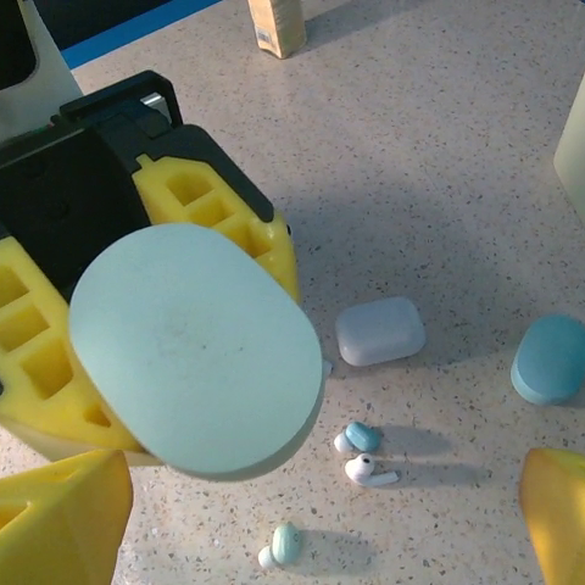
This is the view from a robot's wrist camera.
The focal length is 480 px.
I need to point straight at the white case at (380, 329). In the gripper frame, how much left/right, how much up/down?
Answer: right: 4.1 cm, down: 9.1 cm
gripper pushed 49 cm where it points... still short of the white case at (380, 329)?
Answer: no
